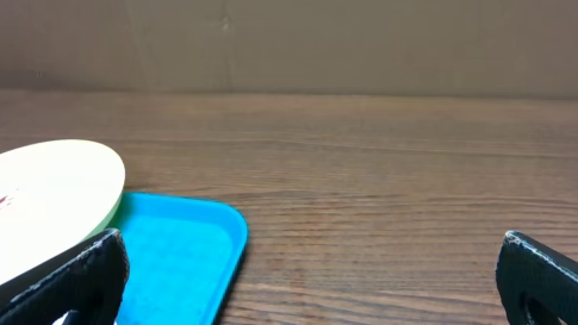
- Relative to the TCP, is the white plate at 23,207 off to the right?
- no
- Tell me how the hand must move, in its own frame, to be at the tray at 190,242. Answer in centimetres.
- In the end effector's own frame, reaching the tray at 190,242 takes a move of 11 cm to the left, 18 cm down and 19 cm forward.
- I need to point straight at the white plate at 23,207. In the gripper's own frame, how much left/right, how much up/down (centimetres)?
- Aligning the claw with the white plate at 23,207 in gripper coordinates takes 28 cm to the left and 17 cm down.
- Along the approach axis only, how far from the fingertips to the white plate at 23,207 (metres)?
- Depth-wise, along the approach, the white plate at 23,207 lies in front of the fingers by 0.22 m.
